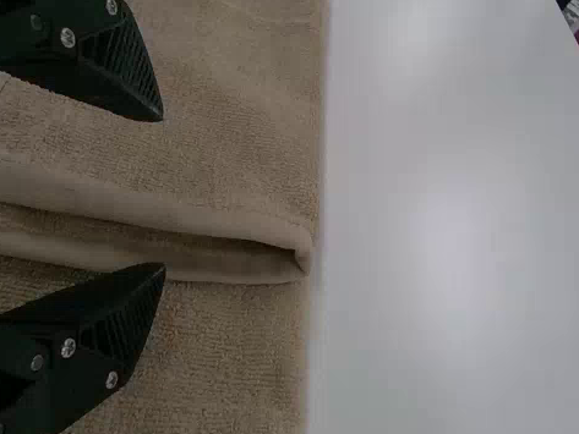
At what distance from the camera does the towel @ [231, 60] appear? 31.3cm
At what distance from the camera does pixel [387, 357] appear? 24.2cm
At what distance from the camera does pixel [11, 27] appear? 11.3cm
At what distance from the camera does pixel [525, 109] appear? 44.1cm
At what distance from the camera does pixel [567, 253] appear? 33.7cm
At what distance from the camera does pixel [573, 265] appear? 33.1cm
